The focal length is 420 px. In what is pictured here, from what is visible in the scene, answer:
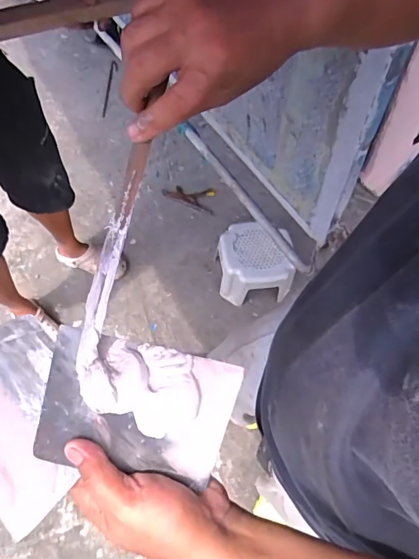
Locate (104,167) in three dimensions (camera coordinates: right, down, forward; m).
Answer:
(-0.505, -0.538, 2.036)

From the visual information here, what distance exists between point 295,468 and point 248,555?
16.6 centimetres

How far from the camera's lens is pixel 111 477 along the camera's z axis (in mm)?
288

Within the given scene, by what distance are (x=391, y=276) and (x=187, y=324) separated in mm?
1326

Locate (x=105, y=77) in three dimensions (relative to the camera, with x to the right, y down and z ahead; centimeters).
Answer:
(-59.9, -116.0, 242.5)

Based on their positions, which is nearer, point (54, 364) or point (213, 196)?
point (54, 364)

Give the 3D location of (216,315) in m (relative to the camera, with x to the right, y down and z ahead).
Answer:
(0.025, 0.139, 1.626)

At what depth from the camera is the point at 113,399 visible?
0.30 m

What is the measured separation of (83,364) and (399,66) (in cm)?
63.4

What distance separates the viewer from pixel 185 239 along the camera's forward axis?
1.82 m

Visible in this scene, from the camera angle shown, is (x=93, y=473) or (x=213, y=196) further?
(x=213, y=196)

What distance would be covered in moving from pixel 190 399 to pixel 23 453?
0.13 metres

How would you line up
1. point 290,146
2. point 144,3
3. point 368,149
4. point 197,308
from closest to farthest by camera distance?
point 144,3 → point 368,149 → point 290,146 → point 197,308

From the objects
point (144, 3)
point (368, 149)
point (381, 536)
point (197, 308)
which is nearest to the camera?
point (144, 3)

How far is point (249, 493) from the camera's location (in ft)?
4.43

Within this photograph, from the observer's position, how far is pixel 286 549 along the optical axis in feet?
1.01

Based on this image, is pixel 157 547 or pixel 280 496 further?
pixel 280 496

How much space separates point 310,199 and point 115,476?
777mm

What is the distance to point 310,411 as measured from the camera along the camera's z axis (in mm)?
381

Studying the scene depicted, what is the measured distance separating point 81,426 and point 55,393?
0.102 feet

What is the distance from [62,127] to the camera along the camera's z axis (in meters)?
2.17

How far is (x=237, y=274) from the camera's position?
1532mm

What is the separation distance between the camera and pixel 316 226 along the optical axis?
97.3 cm
